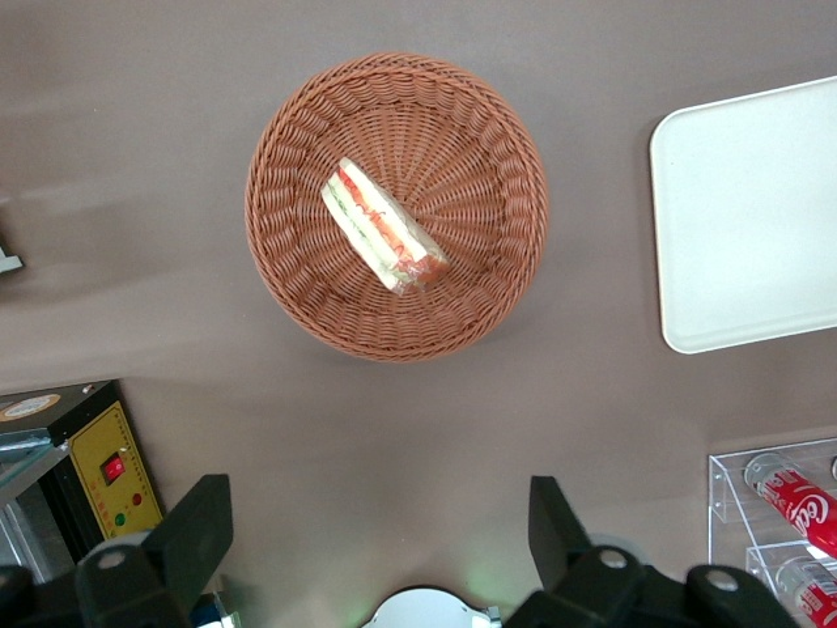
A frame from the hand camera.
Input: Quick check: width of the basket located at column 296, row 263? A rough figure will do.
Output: 29 centimetres wide.
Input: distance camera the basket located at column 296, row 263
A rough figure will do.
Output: The depth is 53 centimetres.
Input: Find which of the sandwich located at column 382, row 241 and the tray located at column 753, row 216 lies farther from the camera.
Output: the tray
